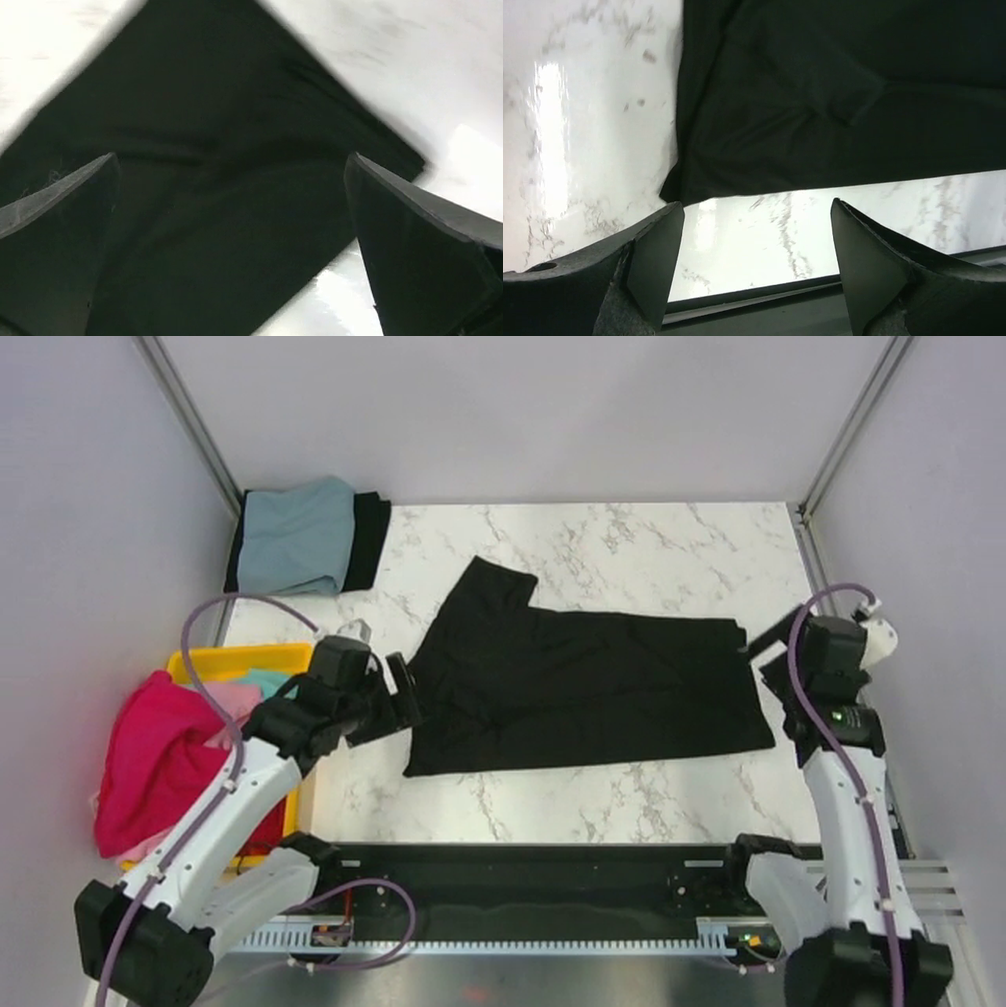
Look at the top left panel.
range to the black cloth @ (197, 130) from gripper tips	190 millimeters.
